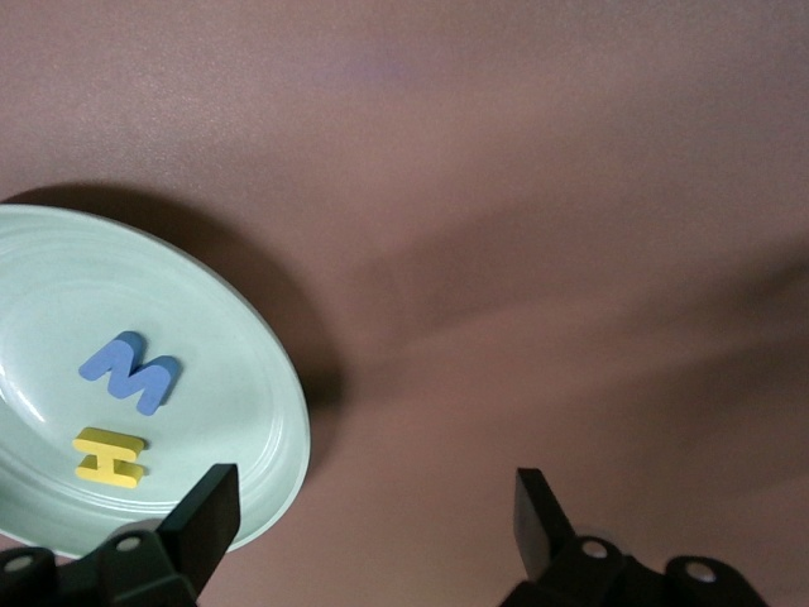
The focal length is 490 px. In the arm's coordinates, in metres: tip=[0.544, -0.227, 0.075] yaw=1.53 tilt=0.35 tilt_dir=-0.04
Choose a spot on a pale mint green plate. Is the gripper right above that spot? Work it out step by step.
Pale mint green plate: at (242, 381)
Going straight down, the gripper lands at: (386, 365)
Offset right in the picture ≈ -0.070 m
Offset up in the picture ≈ -0.005 m
Picture right, in the arm's axes = (cos(yaw), sin(yaw)) = (cos(1.53), sin(1.53)) = (0.041, 0.999)
Picture up, in the arm's axes = (-sin(yaw), cos(yaw)) = (-0.999, 0.041)
Move = offset right × picture right + offset up × picture up = -0.070 × (0.041, 0.999) + (-0.005) × (-0.999, 0.041) = (0.002, -0.070) m
Target = tip + move = (0.544, -0.227) + (0.002, -0.070) = (0.546, -0.297) m
Length of the move = √(0.002² + (-0.070)²) = 0.070 m
Lined up (within 0.02 m)? 0.070 ≥ 0.02, so no
